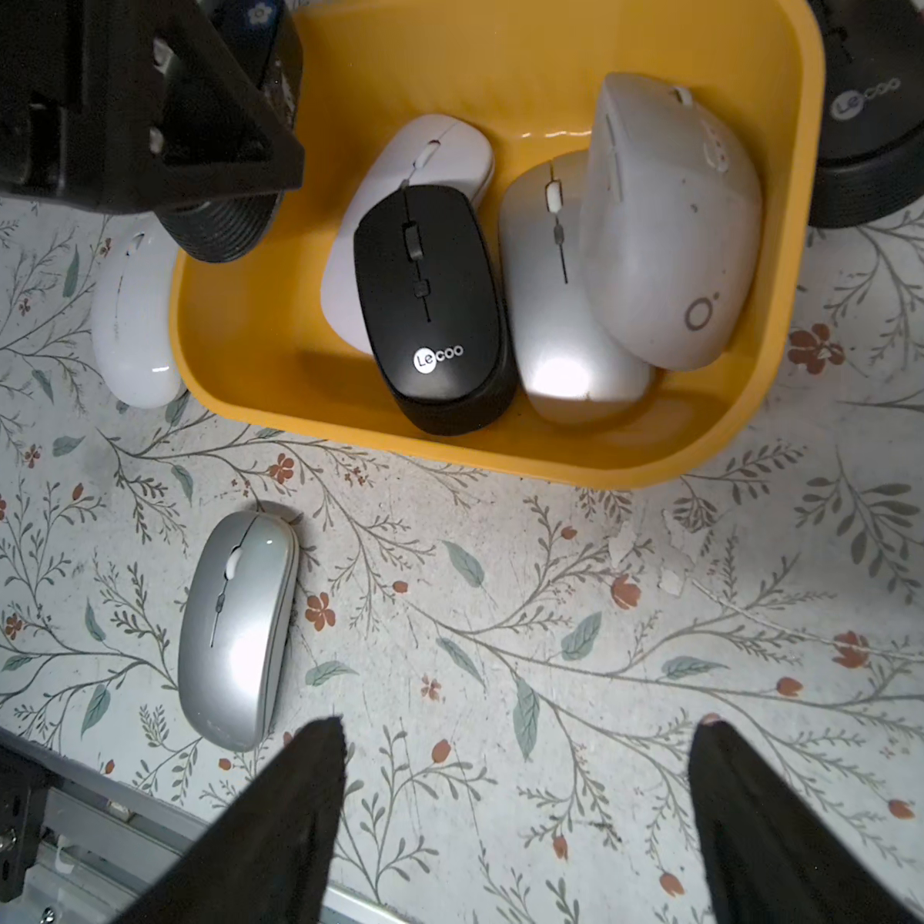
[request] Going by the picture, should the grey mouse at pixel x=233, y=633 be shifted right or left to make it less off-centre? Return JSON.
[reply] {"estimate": "right"}
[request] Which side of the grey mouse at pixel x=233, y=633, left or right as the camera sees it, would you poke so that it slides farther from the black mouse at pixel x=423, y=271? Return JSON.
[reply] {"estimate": "right"}
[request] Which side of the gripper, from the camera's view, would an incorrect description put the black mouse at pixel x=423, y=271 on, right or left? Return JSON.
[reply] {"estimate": "right"}
